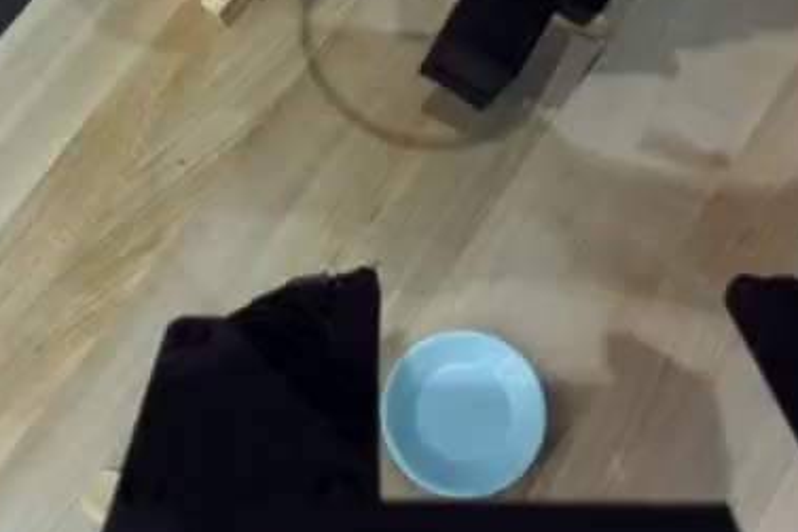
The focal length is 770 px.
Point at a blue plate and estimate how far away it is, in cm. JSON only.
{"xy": [464, 408], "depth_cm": 37.7}
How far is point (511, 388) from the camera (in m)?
0.375
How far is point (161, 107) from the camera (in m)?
0.449
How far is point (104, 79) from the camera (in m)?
0.460
